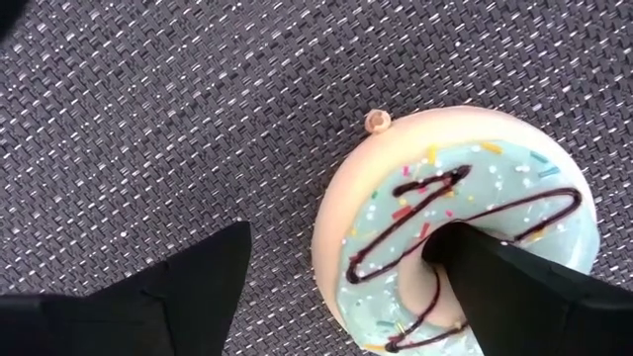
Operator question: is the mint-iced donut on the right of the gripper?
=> Yes.
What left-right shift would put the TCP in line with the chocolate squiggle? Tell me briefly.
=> Around 2.4 cm to the right.
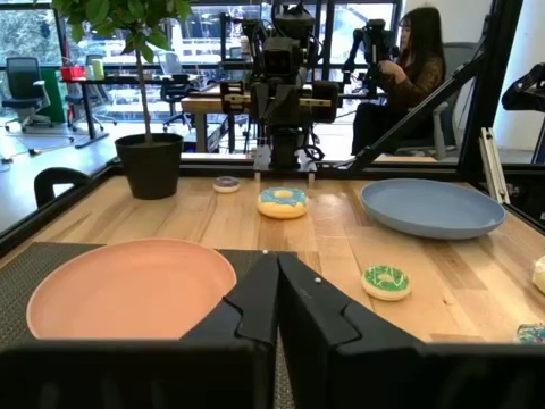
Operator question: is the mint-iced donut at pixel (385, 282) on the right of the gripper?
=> Yes.
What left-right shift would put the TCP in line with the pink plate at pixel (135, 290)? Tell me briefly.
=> Around 12.7 cm to the left.
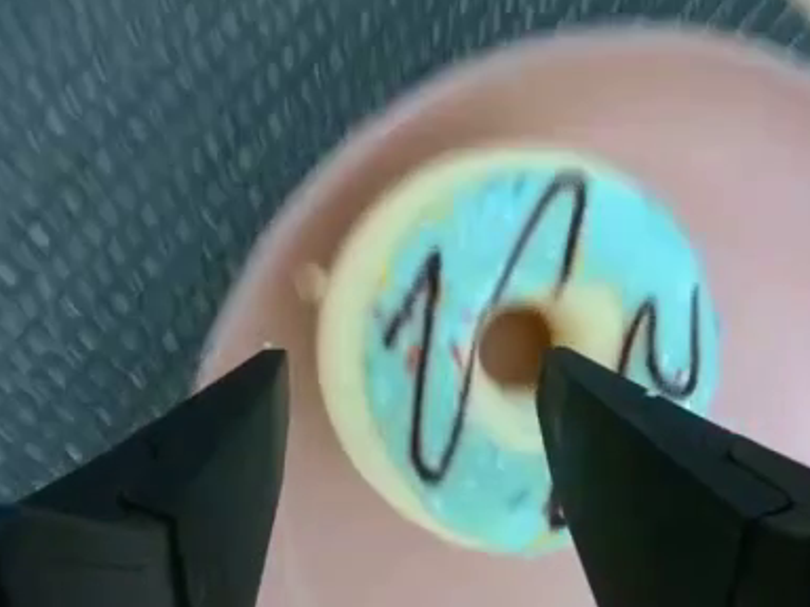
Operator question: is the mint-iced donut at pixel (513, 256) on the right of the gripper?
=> Yes.
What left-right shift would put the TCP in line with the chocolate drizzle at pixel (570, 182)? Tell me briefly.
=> Around 3.0 cm to the right.
